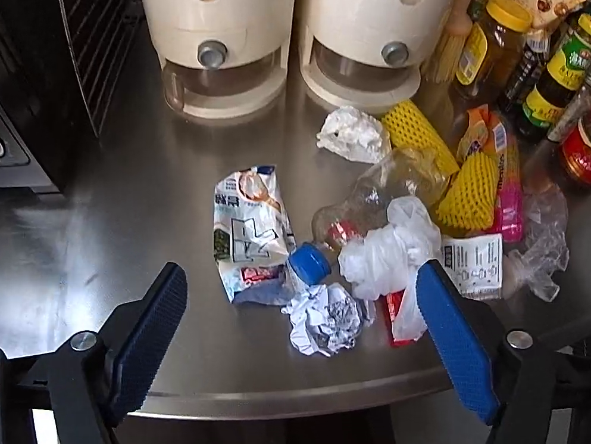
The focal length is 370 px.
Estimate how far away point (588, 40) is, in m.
0.29
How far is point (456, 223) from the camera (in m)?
0.32
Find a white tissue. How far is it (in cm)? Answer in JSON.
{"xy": [355, 135], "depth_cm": 35.2}
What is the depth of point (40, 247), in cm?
28.4
